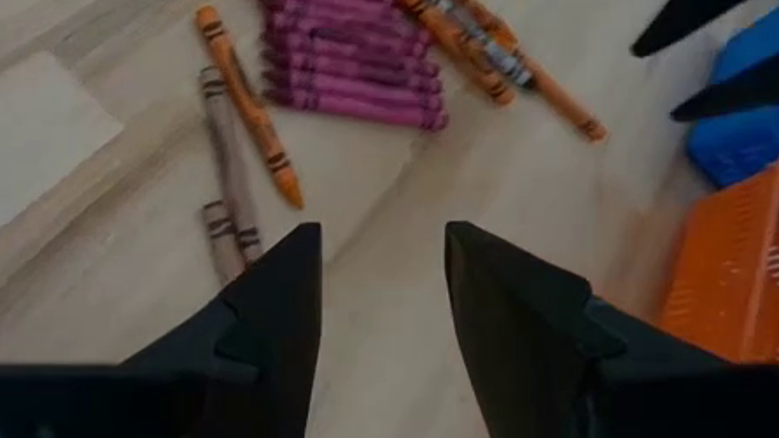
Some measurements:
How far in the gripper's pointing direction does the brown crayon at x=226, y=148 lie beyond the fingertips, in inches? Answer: about 4.6 in
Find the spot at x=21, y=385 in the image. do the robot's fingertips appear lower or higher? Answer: higher
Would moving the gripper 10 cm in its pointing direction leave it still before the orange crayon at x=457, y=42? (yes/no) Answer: yes
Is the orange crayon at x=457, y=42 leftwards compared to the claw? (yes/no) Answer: no
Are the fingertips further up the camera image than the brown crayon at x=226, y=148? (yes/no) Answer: no
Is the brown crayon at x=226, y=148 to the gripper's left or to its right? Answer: left
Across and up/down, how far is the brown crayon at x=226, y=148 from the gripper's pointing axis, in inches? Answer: left 2.2 in, down 0.8 in
